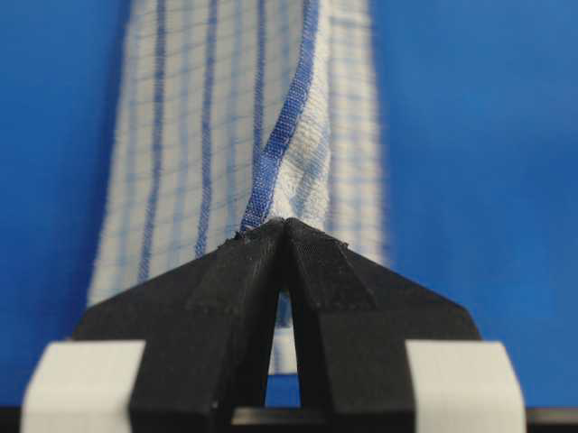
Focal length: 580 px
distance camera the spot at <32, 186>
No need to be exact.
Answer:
26 cm
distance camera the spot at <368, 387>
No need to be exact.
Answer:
8 cm
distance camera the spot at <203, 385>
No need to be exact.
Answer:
7 cm
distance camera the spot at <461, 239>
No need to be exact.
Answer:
29 cm
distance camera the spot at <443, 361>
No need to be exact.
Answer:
8 cm
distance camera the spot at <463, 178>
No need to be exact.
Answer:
31 cm
